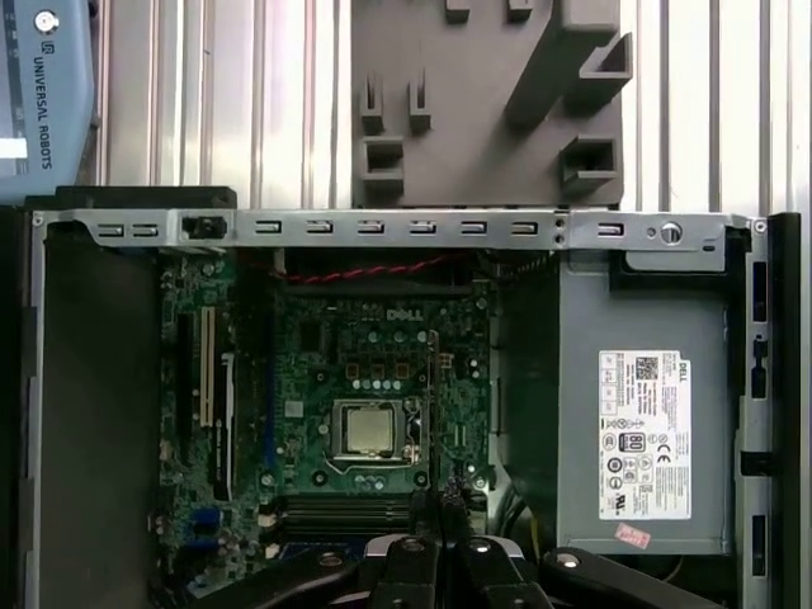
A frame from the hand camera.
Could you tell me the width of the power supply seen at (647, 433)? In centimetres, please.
Roughly 7.7 centimetres
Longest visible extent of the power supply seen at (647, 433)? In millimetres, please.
Roughly 115 millimetres
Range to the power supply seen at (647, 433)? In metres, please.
Roughly 0.229 metres
